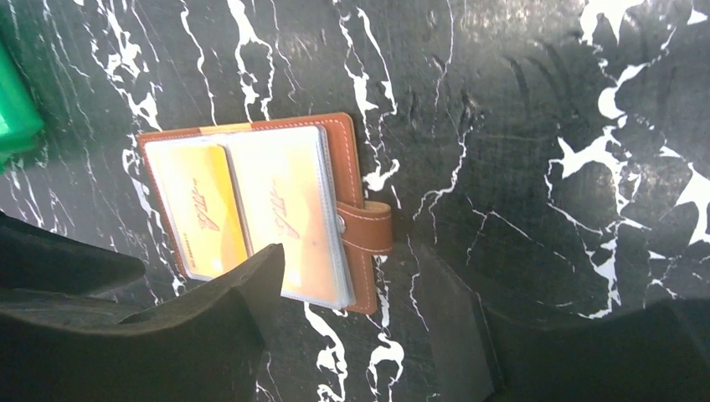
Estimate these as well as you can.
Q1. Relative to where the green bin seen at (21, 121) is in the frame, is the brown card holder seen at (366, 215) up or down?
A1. down

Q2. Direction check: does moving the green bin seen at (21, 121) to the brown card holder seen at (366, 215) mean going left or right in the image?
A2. right

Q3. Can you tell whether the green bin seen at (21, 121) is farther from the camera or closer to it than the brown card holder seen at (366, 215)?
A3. farther

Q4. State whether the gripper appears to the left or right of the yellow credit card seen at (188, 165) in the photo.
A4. right

